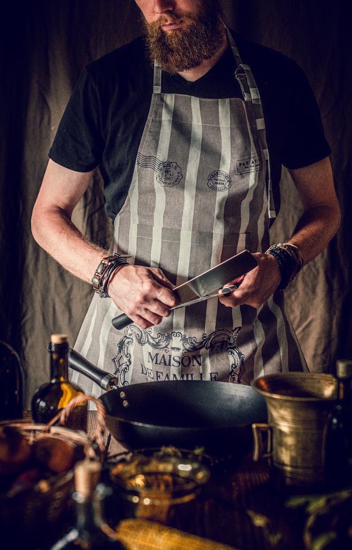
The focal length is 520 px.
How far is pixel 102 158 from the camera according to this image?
5.21 feet

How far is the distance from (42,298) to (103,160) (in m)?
0.87

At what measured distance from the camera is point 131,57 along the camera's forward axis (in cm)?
158

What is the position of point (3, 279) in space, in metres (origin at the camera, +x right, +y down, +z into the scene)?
(-0.73, 0.02, 2.20)

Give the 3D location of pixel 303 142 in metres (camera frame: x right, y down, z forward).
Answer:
(0.39, -0.41, 1.60)

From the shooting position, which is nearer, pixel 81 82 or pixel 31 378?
pixel 81 82

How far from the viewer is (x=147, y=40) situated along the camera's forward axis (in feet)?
5.10

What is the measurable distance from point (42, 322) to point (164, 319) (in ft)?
3.16

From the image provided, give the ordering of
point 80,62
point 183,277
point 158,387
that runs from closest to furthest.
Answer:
point 158,387 → point 183,277 → point 80,62

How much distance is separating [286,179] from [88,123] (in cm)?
96

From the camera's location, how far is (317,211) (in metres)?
1.61

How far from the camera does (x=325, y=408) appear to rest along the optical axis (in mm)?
736

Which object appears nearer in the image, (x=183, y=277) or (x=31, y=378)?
(x=183, y=277)

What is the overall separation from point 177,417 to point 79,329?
4.12 ft

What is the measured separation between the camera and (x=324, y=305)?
2195 millimetres

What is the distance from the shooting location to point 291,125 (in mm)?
1594

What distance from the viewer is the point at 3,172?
2156mm

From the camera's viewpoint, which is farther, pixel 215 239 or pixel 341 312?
pixel 341 312

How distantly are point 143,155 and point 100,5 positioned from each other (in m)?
0.95

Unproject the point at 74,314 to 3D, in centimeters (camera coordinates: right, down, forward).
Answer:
(-43, 17, 223)

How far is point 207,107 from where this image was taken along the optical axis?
1515 millimetres

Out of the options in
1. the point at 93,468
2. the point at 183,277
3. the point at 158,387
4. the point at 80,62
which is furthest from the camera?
the point at 80,62

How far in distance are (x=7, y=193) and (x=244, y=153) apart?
112 centimetres
